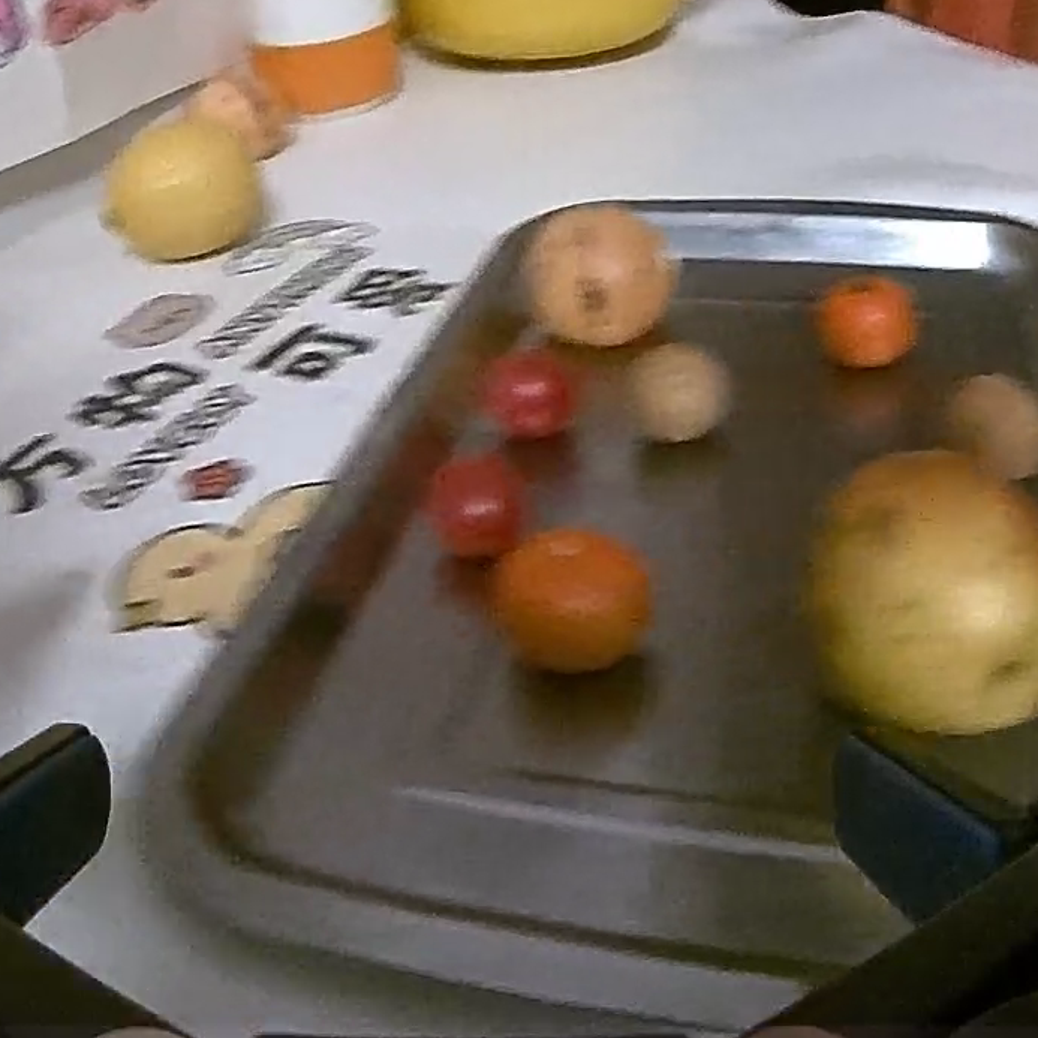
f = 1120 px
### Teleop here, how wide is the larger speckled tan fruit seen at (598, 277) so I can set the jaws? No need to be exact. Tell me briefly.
Around 0.05 m across.

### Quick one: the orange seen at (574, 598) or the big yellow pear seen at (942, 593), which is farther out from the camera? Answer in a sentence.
That would be the orange.

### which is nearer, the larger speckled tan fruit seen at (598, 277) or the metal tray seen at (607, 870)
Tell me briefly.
Should be the metal tray.

